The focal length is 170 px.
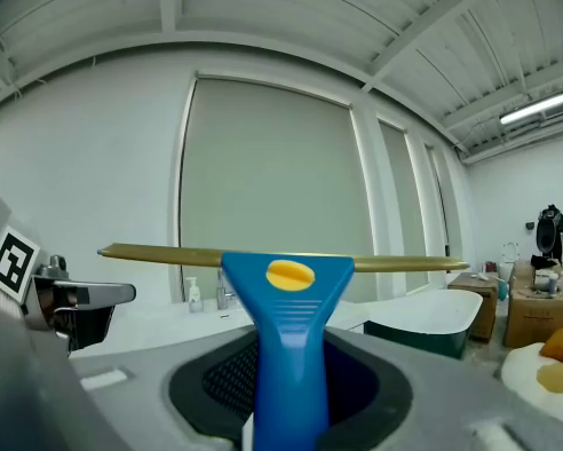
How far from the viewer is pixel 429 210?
163.0cm

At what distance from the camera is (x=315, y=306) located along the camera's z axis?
0.300 ft

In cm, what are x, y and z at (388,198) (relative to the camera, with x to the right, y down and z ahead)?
(90.8, -24.8, 132.4)

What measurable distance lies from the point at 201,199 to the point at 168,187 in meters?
0.22

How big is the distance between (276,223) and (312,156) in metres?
0.65

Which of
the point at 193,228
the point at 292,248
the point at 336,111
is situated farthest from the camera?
the point at 336,111

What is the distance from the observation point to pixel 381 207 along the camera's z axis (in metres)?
1.33

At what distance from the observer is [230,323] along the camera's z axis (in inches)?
25.43

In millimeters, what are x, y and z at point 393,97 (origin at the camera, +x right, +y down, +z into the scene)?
(1330, -1633, 1666)

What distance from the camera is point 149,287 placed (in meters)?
0.74

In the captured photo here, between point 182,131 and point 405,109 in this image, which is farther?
point 405,109

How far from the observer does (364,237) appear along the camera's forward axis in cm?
135.5

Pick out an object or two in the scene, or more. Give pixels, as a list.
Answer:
- handle (290, 342)

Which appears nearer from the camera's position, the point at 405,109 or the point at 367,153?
the point at 367,153

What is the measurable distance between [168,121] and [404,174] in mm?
2241

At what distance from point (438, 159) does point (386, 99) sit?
48.76 inches

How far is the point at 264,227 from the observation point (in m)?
1.13

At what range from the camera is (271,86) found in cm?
137.5
